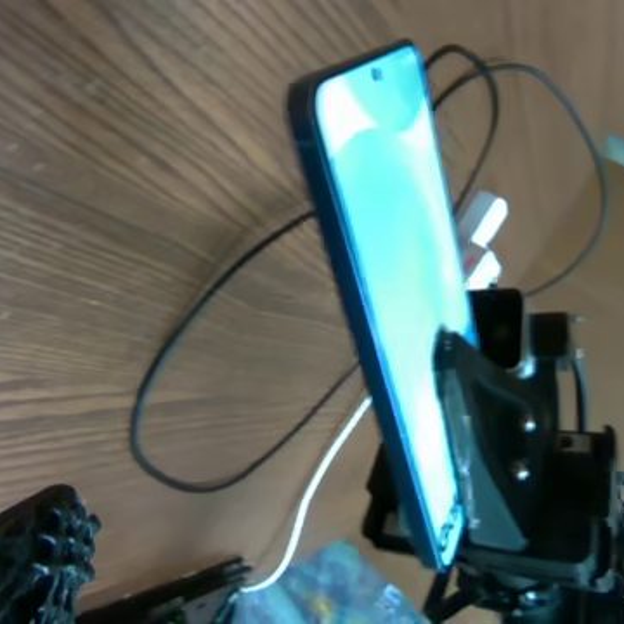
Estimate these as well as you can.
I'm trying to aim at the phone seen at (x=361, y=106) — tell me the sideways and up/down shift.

For the TCP to aim directly at the phone, the required in-plane correction is 0 centimeters to the right and 6 centimeters up.

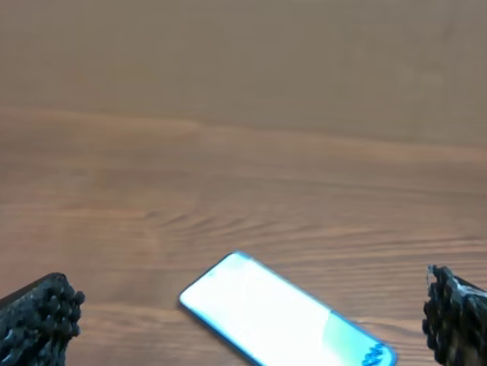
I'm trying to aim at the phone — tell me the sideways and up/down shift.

For the TCP to aim directly at the phone, the required in-plane correction is 2 centimeters to the right and 17 centimeters down.

